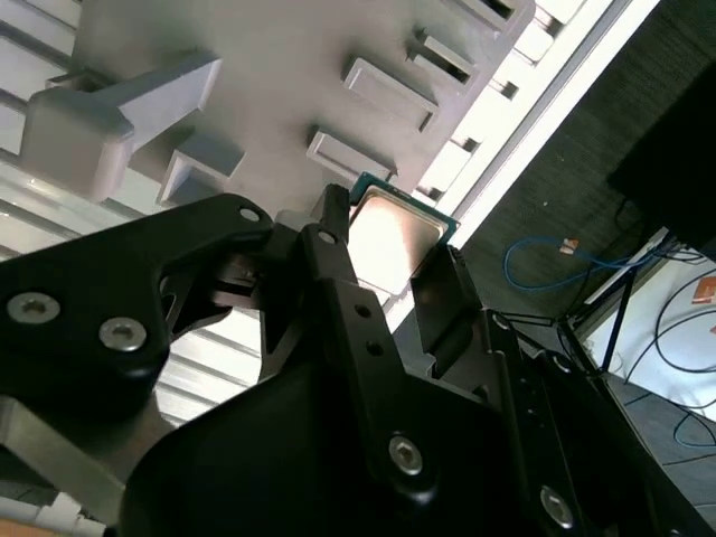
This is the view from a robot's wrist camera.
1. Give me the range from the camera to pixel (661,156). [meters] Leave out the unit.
1.072
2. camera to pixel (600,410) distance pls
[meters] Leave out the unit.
0.102
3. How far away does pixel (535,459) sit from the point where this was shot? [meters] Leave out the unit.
0.074
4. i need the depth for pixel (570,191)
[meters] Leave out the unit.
1.211
